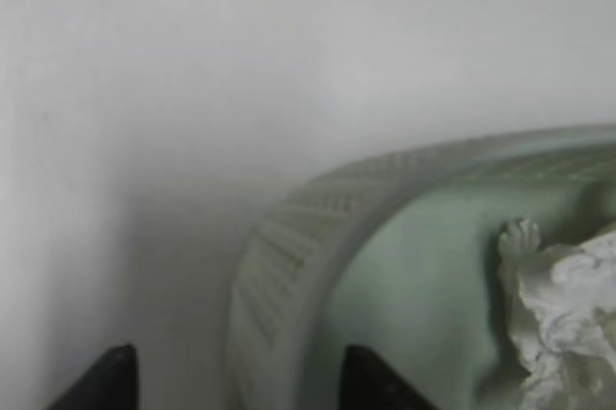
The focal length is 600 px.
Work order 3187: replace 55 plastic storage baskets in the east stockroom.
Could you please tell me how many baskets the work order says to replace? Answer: The work order says to replace 55 baskets.
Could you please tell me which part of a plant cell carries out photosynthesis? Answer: The chloroplast
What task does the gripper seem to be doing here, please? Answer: Reaching for the basket's rim
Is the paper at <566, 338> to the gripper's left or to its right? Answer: Right, that's it.
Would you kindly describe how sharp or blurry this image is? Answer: The image is rather soft and blurry overall.
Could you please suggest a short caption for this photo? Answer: Gripper over a pale green basket
